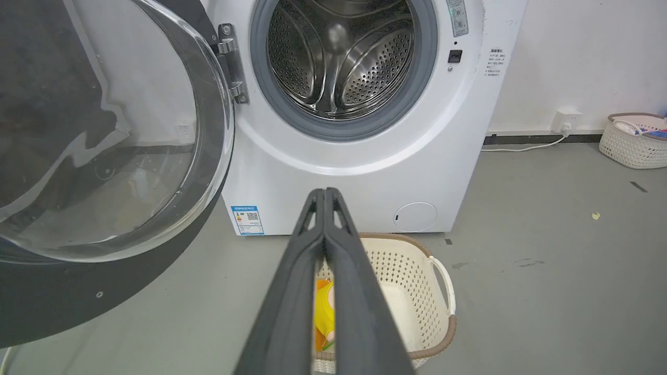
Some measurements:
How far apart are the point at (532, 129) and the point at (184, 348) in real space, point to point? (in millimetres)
1460 millimetres.
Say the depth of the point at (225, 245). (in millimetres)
741 millimetres.
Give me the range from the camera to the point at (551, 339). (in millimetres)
498 millimetres.
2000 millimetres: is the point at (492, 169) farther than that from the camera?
No.
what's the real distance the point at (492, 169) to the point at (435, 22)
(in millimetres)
769 millimetres.
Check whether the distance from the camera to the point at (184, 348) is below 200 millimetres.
No.
